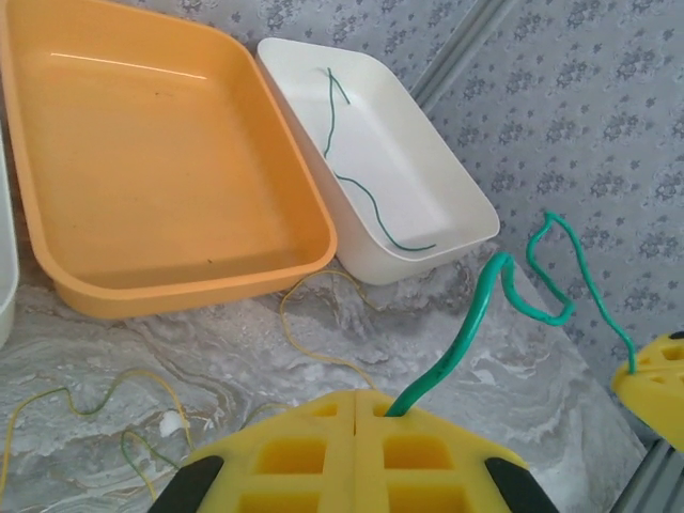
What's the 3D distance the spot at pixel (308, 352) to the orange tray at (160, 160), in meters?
0.254 m

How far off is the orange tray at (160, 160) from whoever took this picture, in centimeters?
44.3 cm

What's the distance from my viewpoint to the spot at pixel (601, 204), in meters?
0.655 m

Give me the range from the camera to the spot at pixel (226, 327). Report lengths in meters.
0.384 m

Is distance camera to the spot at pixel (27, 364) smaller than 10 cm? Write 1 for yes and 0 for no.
0

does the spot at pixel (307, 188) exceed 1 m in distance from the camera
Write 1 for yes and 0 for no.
0

